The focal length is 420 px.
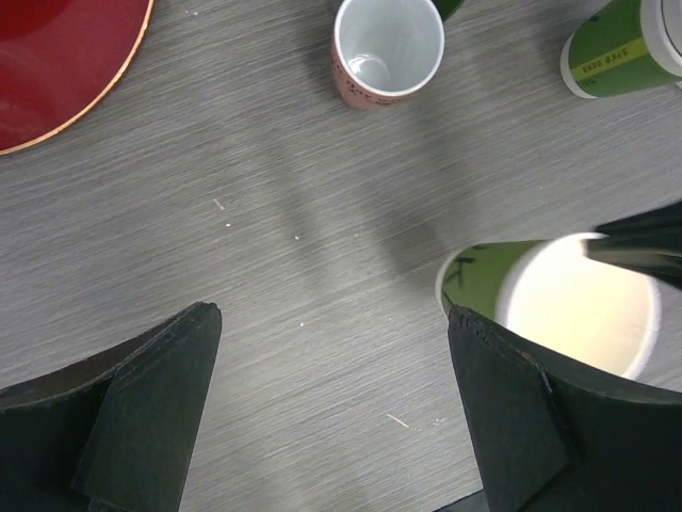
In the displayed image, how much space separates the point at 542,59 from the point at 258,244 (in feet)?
0.945

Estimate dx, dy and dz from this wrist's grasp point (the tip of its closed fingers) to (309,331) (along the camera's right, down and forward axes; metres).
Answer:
(-0.024, 0.043, 0.206)

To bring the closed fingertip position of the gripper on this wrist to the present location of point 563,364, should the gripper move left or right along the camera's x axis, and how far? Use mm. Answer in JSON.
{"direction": "right", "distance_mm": 51}

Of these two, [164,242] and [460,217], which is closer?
[164,242]

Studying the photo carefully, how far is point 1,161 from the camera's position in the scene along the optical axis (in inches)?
12.12

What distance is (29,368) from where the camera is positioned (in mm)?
328

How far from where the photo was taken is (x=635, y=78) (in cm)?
29.6

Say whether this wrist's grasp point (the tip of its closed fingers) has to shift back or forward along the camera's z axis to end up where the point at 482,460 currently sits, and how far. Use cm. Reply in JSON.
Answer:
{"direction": "back", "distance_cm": 3.5}

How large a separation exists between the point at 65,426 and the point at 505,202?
361 mm

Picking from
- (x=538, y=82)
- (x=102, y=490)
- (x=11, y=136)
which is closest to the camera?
(x=102, y=490)

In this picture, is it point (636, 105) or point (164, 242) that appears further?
point (636, 105)

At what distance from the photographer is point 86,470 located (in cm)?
7.0

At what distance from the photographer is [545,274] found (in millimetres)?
206

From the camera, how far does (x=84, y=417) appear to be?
70mm

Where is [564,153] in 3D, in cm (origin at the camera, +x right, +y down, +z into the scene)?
(19.6, -9.3, 36.7)

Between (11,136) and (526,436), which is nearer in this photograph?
(526,436)

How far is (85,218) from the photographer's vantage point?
1.052 ft

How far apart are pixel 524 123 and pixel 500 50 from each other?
64 millimetres

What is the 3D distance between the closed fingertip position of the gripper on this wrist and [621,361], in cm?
16.6

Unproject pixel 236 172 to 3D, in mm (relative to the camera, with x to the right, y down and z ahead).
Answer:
(-84, -68, 332)

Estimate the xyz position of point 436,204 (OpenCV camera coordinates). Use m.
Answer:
(0.080, -0.046, 0.357)

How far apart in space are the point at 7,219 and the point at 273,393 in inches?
9.69

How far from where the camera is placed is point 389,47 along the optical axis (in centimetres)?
31.1

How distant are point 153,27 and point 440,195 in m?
0.259

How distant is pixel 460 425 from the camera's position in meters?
0.384

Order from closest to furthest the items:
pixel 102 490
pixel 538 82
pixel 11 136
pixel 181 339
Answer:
pixel 102 490 → pixel 181 339 → pixel 11 136 → pixel 538 82

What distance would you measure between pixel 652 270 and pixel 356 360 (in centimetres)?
23.0
